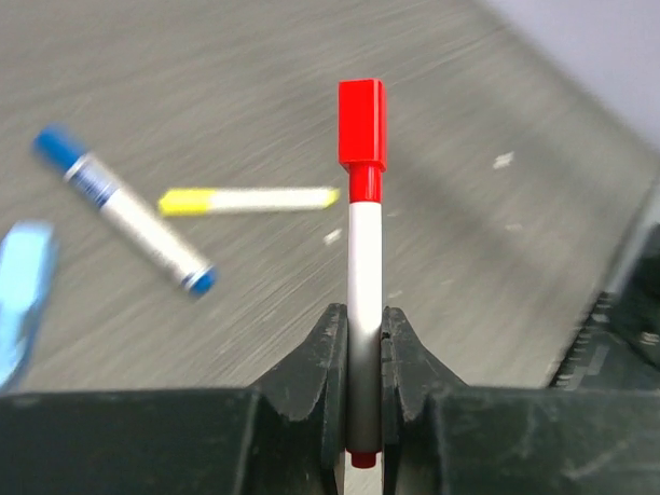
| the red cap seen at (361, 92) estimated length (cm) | 3.4 |
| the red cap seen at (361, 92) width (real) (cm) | 1.3 |
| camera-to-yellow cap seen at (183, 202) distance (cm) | 30.5 |
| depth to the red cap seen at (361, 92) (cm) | 12.8 |
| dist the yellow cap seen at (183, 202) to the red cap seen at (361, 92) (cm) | 21.4 |
